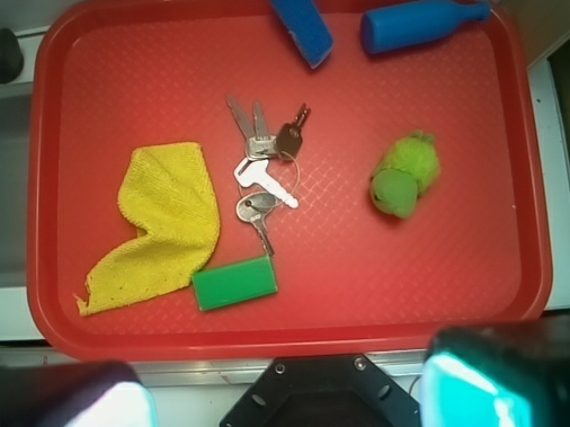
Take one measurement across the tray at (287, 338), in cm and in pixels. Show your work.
Physical size ≈ 44.4 cm
Edge pixels: (29, 180), (539, 161)
Apparent size = √((539 − 29)² + (180 − 161)²) = 510 px
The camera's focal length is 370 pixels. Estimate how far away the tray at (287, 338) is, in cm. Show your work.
Depth = focal length × physical size ÷ apparent size = 370 × 44.4 ÷ 510 = 32.2 cm
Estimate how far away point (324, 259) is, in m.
0.319
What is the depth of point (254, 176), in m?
0.321
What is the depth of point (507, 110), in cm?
32.9
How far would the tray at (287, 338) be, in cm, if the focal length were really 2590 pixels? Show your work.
Depth = focal length × physical size ÷ apparent size = 2590 × 44.4 ÷ 510 = 225.5 cm
